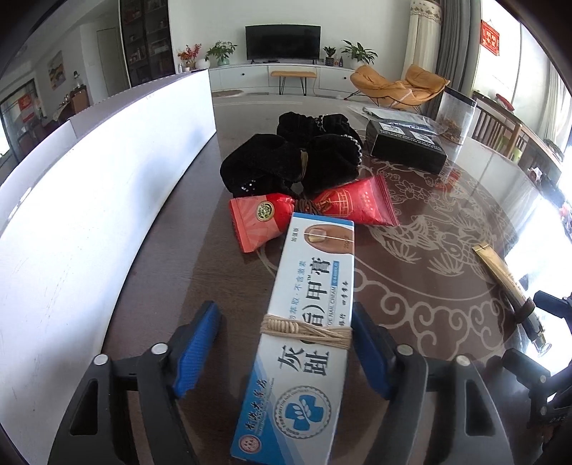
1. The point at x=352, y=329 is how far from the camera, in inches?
About 3.9 in
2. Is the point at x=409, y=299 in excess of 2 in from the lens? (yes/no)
Yes
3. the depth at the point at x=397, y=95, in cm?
About 126.0 cm
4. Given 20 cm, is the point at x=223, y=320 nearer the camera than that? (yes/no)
Yes
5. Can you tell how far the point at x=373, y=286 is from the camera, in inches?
About 5.3 in
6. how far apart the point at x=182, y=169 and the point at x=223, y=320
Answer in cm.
About 16.9 cm
